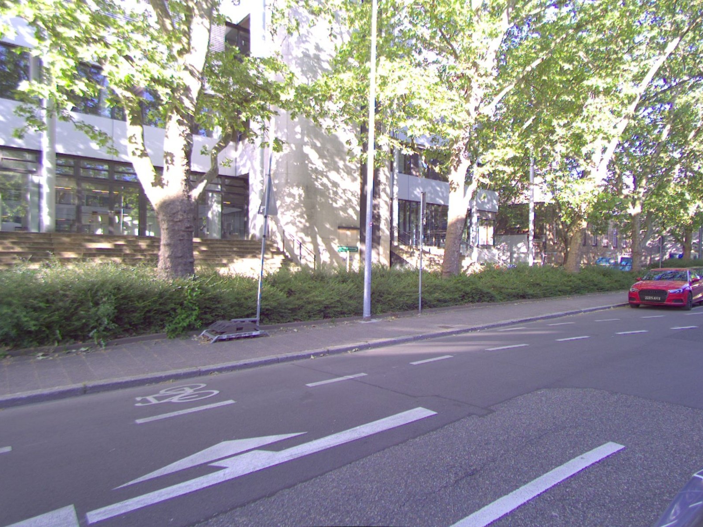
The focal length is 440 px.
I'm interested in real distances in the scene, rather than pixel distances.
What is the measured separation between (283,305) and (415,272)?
5.61 meters

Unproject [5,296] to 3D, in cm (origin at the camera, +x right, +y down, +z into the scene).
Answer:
(-516, 47, 659)

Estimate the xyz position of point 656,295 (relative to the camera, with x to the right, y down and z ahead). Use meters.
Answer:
(10.31, 1.04, 14.60)

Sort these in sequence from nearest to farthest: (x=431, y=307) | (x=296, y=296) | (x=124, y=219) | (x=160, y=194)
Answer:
(x=160, y=194), (x=296, y=296), (x=431, y=307), (x=124, y=219)

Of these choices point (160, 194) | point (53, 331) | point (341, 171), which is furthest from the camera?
point (341, 171)

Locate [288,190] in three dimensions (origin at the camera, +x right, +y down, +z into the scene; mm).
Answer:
(-2736, -3087, 19072)

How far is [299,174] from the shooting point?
62.7 ft

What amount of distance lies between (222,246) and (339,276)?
23.1 ft

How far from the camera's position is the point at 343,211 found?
20.5 m

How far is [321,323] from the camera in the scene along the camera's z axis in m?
9.83

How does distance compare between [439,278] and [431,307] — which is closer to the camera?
[431,307]

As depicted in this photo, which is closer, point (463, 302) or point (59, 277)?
point (59, 277)

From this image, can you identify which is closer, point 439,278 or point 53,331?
point 53,331

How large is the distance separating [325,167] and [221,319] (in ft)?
42.0

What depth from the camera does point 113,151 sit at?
35.6ft

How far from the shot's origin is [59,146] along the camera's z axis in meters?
17.5

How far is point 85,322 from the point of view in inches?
278

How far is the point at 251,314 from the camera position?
897 centimetres

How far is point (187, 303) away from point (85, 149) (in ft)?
45.3

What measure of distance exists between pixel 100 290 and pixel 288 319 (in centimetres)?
365

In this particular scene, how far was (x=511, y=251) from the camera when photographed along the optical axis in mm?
46117

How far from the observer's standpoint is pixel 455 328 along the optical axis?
9.83 m

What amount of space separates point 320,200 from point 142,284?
1235cm
